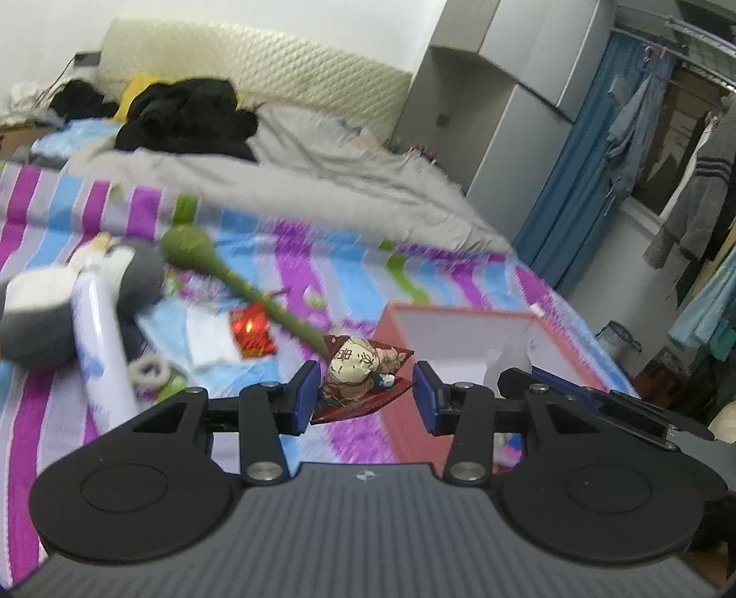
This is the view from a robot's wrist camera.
Operator: So how far away from us is the spot at pixel (418,254) in this picture, in metres? Just the number.
Robot: 0.885
Operator: How far is the spot at pixel (154,128) away from the spot at pixel (329,112), in metres? Just the number.
Robot: 1.248
Operator: Distance of the spot at pixel (602,281) relative to the spot at pixel (163,70), in metres? Just the number.
Robot: 3.134
Operator: How far does the spot at pixel (163,70) lie from the point of view of this shot, in metres? Just the number.
Robot: 1.336
Operator: How much farther from the camera is the spot at pixel (256,113) than the spot at pixel (154,128), in metres? Just the number.
Robot: 0.269
Operator: depth from camera for the spot at pixel (602,281)
Give it in metres. Just the number.
Robot: 2.104
